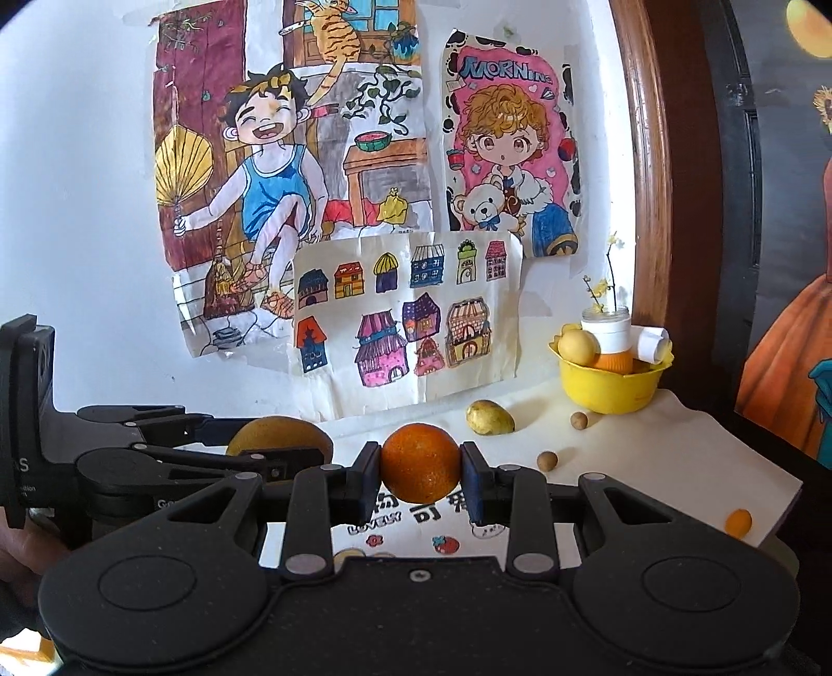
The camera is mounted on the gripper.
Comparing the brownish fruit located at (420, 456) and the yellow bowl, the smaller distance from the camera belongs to the brownish fruit.
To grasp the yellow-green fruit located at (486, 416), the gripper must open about 2.7 inches.
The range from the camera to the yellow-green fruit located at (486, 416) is 21.8 inches.
